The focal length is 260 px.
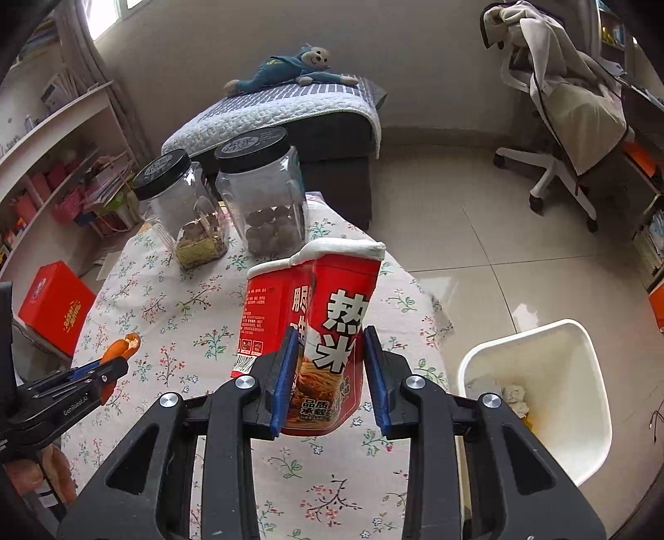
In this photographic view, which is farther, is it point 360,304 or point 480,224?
point 480,224

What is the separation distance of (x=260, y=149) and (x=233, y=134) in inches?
13.66

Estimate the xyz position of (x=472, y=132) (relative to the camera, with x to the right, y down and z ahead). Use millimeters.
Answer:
(693, -685, 991)

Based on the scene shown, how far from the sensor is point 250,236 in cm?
33.5

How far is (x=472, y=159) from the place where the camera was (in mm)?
969

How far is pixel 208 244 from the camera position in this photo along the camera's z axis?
0.350 metres

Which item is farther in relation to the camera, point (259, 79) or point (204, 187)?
point (259, 79)

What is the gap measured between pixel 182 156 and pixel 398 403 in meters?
0.347

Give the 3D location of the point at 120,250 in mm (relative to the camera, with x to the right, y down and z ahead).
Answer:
(-997, -99, 903)

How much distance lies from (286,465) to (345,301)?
0.688 ft

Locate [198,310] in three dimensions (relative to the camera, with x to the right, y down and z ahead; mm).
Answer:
(-185, 54, 317)

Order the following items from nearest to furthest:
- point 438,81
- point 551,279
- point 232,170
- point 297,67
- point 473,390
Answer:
point 232,170 < point 473,390 < point 551,279 < point 297,67 < point 438,81

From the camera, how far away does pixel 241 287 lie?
330 millimetres

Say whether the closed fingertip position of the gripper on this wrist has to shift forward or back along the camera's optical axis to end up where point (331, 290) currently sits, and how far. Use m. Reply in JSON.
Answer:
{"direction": "back", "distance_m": 0.041}

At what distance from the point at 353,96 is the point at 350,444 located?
627mm

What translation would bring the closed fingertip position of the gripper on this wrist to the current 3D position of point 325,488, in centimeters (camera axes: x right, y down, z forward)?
(-0.7, 16.4, 4.5)

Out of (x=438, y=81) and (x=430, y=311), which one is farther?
(x=438, y=81)

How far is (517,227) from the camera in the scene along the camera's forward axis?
27.12 inches

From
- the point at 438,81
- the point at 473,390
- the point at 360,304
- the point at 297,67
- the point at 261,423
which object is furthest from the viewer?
the point at 438,81

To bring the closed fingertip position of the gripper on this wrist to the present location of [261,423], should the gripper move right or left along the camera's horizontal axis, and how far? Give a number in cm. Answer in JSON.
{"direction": "left", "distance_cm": 2.1}

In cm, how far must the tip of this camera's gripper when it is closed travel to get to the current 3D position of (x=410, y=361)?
15.1

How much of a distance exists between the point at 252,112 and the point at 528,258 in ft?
2.808

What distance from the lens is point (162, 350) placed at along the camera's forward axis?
0.928 feet

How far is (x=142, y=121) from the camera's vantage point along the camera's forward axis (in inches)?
34.99

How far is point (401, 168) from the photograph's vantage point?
95.4 cm

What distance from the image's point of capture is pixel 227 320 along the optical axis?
0.304 m

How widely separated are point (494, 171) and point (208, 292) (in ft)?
3.777
